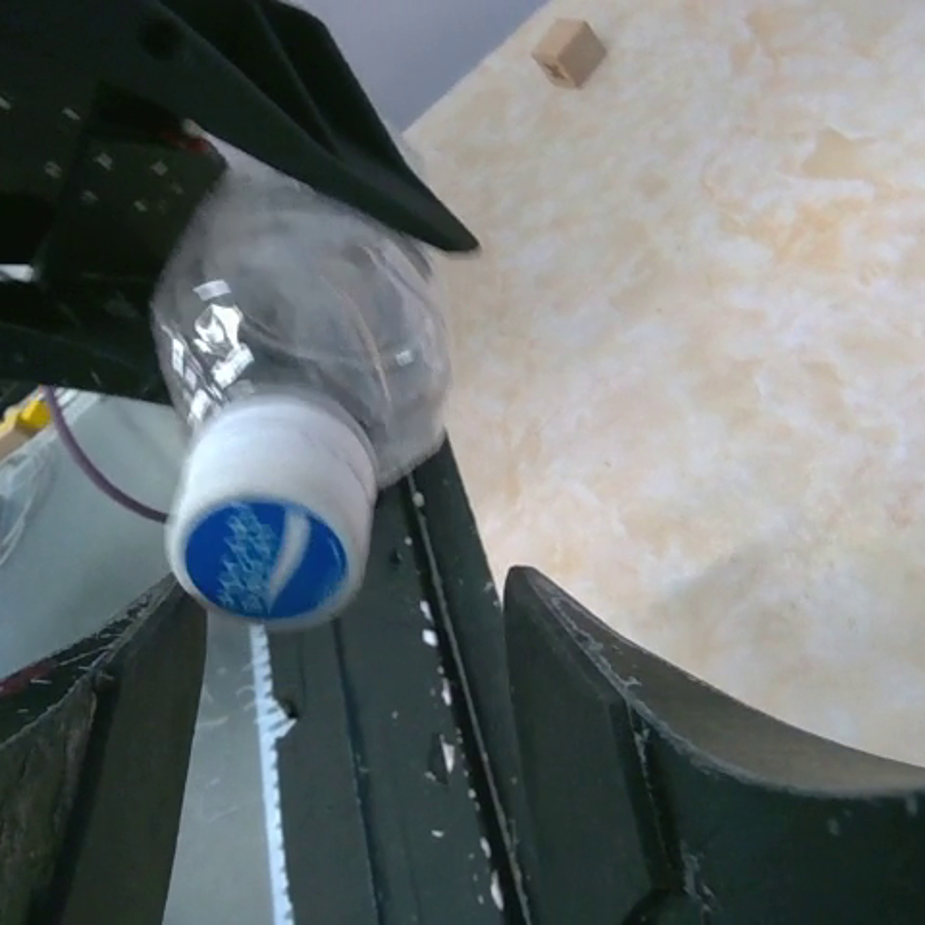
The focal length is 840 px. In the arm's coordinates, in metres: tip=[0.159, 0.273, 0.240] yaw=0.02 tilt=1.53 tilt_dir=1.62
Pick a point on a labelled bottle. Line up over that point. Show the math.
Labelled bottle: pixel (301, 326)
Where the gripper would land: (356, 583)
Error right in the image ≈ 0.009 m (measured in the arm's xy plane; from this camera angle, the point appears left of the landing spot)
Error up in the image ≈ 0.037 m
Image right, in the arm's axes = (cos(yaw), sin(yaw)) = (cos(0.02), sin(0.02)) = (1.000, 0.020)
Image up, in the arm's axes = (-sin(yaw), cos(yaw)) = (-0.020, 1.000)
Move = error right × image right + error up × image up = 0.009 × (1.000, 0.020) + 0.037 × (-0.020, 1.000) = (0.008, 0.037) m
Goal = tip + move = (0.159, 0.273) + (0.008, 0.037) = (0.167, 0.310) m
Length of the move = √(0.008² + 0.037²) = 0.038 m
Lined up already (within 0.02 m)? 0.038 ≥ 0.02, so no
